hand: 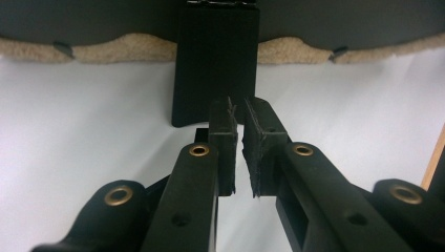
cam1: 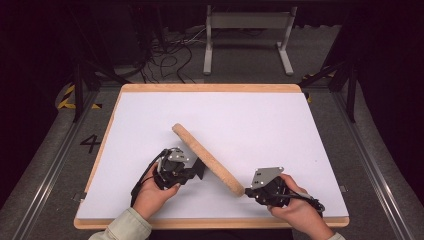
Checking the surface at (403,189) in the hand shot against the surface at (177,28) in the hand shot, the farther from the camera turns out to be the surface at (177,28) in the hand shot.
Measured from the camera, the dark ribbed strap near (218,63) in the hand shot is 15 centimeters away.
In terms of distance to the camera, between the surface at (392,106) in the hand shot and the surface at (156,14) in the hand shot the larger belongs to the surface at (392,106) in the hand shot.
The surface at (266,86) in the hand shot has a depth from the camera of 17 centimeters.
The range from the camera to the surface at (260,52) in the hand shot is 17 centimeters.
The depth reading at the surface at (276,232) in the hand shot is 14 centimeters.
